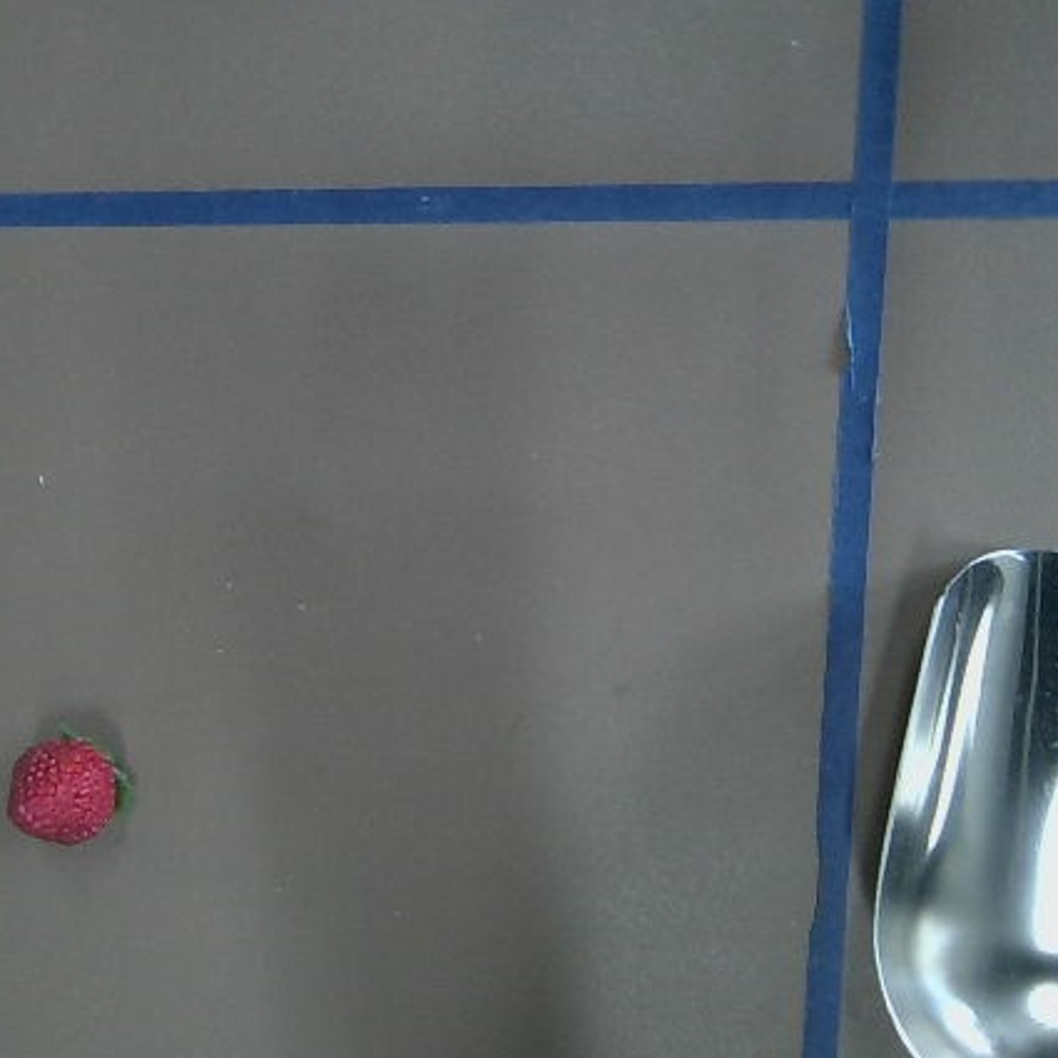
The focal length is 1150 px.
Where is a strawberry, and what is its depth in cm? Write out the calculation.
Position in the image: (68, 785)
Edges: (14, 765), (112, 814)
Apparent size = sqrt((112 - 14)^2 + (814 - 765)^2) = 110 px
Real size: about 3.2 cm
Depth = focal length * real size / apparent size = 1150 * 3.2 / 110 = 33.5 cm
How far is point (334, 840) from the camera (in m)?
0.35
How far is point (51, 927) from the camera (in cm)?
36.9
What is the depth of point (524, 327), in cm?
33.0
